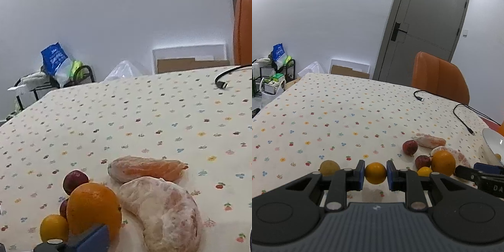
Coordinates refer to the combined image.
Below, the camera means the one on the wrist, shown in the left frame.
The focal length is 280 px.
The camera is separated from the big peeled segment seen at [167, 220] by 18.4 cm.
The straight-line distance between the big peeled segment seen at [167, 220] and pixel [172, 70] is 162.6 cm.
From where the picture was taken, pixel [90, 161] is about 31.1 cm away.
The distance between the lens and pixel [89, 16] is 185.6 cm.
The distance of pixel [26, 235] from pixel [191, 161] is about 16.7 cm.
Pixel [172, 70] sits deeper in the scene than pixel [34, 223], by 149.8 cm.
